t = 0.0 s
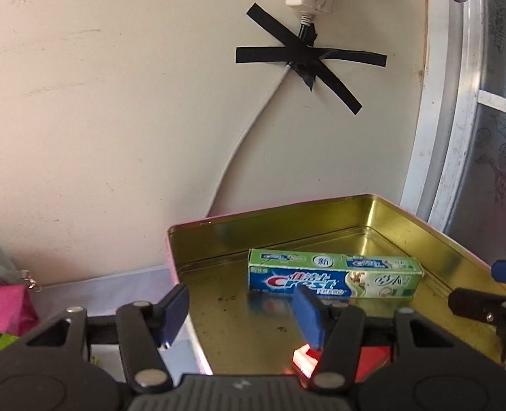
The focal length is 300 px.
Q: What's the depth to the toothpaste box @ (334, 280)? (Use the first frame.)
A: About 292 mm.
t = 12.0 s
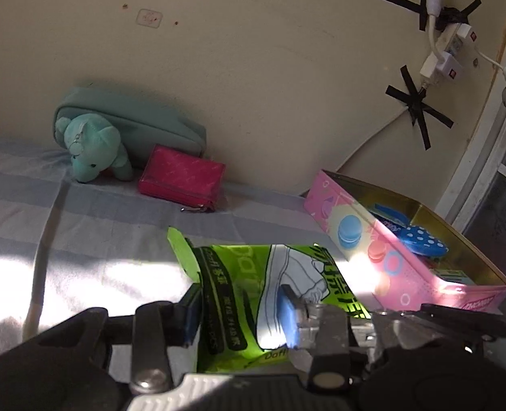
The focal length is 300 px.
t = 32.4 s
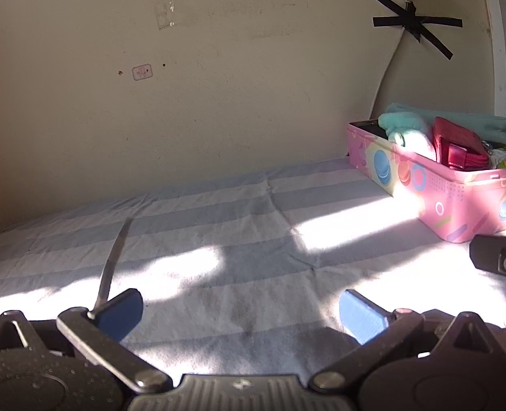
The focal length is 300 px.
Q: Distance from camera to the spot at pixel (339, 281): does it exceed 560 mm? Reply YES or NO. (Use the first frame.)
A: NO.
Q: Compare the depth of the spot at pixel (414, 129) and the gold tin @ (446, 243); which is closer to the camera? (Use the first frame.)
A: The gold tin @ (446, 243).
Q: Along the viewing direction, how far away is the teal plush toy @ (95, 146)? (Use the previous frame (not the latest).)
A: About 276 mm.
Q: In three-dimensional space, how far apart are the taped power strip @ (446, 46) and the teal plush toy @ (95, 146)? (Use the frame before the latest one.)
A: About 568 mm.
